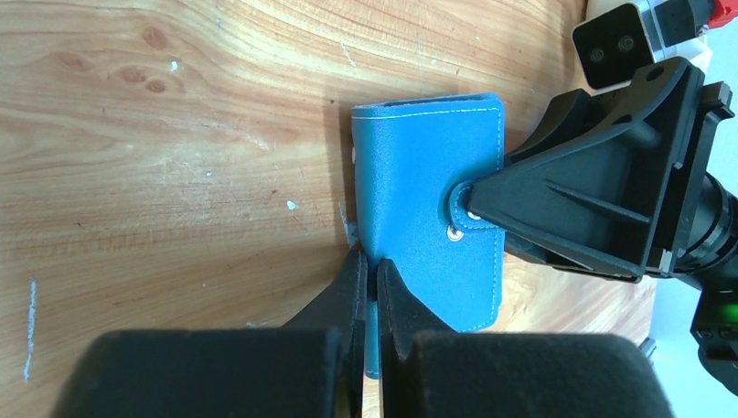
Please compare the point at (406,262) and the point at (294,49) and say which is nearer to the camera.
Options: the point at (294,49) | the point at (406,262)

the point at (294,49)

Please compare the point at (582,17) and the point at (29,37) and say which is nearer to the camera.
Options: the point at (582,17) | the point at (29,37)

the point at (29,37)

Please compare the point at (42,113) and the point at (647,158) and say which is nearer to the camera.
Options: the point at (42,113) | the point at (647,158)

the point at (42,113)

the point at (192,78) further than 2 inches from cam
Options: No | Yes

Yes

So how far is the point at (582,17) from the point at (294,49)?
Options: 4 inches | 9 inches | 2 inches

9 inches

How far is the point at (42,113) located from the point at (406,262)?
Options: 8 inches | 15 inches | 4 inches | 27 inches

4 inches

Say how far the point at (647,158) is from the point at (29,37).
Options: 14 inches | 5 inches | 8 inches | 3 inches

8 inches

